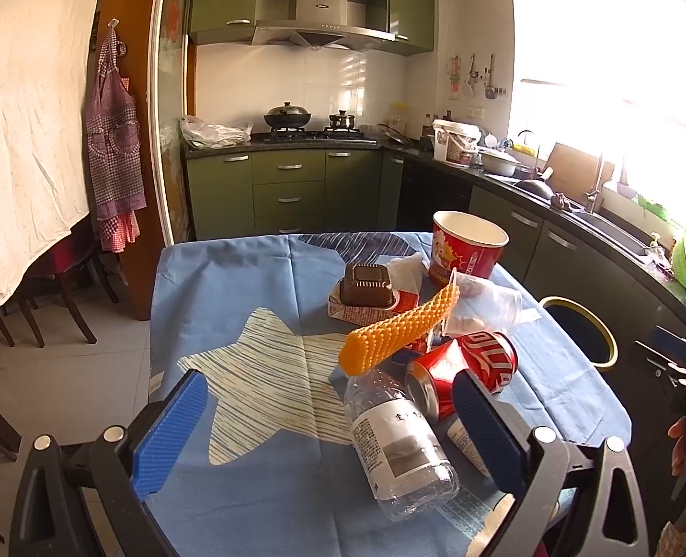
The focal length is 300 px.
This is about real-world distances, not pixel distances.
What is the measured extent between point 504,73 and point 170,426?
2.117 metres

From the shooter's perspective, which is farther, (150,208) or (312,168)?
(312,168)

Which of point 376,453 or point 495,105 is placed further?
point 495,105

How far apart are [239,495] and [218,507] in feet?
0.075

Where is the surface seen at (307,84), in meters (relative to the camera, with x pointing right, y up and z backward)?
(-0.258, 1.528, -1.934)

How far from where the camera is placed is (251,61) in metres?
1.697

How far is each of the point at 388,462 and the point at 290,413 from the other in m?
0.121

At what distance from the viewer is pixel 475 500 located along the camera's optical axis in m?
0.188

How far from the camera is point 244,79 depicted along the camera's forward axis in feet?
5.772

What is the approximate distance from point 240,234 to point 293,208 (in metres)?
0.396

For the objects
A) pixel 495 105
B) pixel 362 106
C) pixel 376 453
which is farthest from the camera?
pixel 362 106

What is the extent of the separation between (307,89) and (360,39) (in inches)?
23.27

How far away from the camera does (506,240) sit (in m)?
0.415

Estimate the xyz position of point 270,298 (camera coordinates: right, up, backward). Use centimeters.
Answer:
(-10.8, -2.9, -42.9)

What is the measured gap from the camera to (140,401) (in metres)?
0.953

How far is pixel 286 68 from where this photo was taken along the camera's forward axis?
1817 mm

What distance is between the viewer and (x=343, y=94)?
6.765 feet

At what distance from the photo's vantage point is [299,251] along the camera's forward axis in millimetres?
537

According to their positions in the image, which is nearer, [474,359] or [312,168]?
[474,359]

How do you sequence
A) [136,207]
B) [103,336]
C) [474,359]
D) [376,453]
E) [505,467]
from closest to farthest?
[505,467], [376,453], [474,359], [136,207], [103,336]

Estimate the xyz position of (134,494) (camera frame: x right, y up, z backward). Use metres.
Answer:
(-0.046, -0.048, -0.039)

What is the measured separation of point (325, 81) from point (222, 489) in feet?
8.180

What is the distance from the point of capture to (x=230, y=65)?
5.459ft
